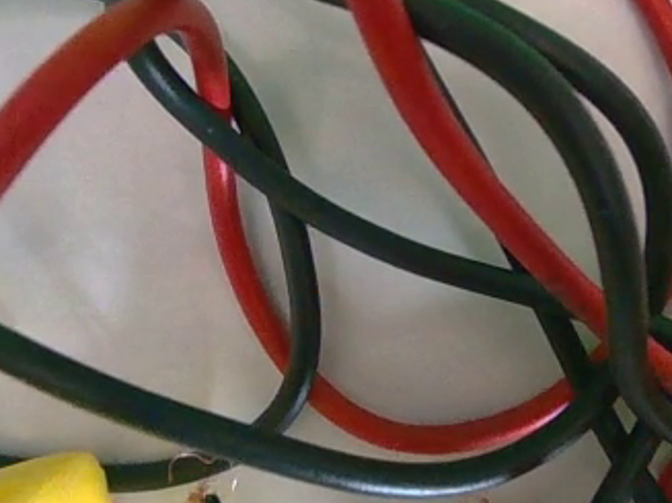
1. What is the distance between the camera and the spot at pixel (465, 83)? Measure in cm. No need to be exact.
Roughly 9cm.
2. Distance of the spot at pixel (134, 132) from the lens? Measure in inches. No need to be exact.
Around 4in.
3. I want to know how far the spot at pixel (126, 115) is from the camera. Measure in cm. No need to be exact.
I'd estimate 9cm.
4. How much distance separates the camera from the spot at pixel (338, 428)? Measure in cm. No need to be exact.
The depth is 9cm.
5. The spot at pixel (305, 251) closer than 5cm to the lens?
no
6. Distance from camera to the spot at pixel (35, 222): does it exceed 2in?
yes
